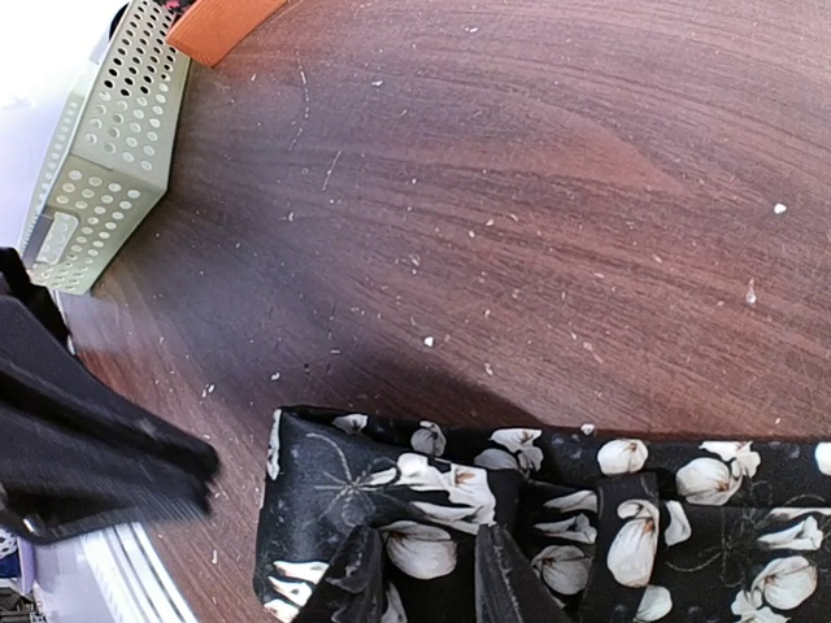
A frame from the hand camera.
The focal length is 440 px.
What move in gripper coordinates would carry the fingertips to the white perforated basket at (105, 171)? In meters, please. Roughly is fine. Using the gripper's own axes, the move from the fingertips to the white perforated basket at (105, 171) is 0.21 m left, 0.08 m up and 0.18 m forward.
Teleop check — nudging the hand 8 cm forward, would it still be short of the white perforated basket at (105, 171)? Yep.
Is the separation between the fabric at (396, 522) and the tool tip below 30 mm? Yep.
